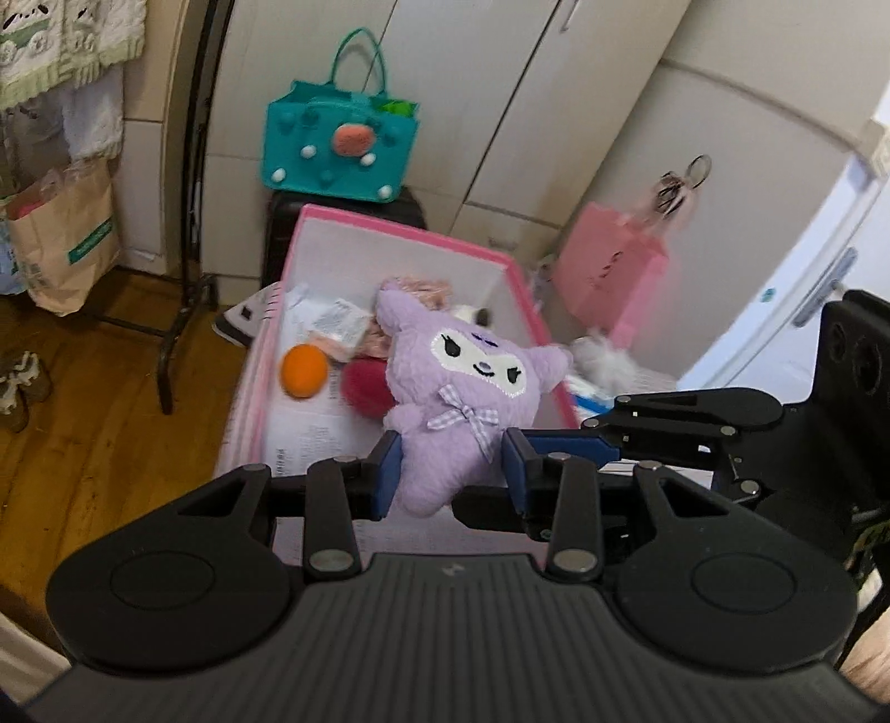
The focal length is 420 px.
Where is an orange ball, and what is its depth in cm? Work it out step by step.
Location: (303, 369)
Edge pixels: (299, 400), (308, 344)
Size in pixels = √((308 - 299)² + (400 - 344)²) = 57 px
Real size ≈ 4.4 cm
Distance = focal length · real size / size in pixels = 420 · 4.4 / 57 = 32.4 cm
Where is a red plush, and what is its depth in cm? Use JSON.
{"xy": [365, 386], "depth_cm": 32.1}
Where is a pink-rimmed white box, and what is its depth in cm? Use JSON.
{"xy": [411, 231], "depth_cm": 35.7}
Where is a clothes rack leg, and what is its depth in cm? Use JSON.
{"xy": [184, 300], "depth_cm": 89.9}
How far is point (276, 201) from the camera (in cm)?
77.5
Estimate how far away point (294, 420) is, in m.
0.304
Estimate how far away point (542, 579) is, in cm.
5.4
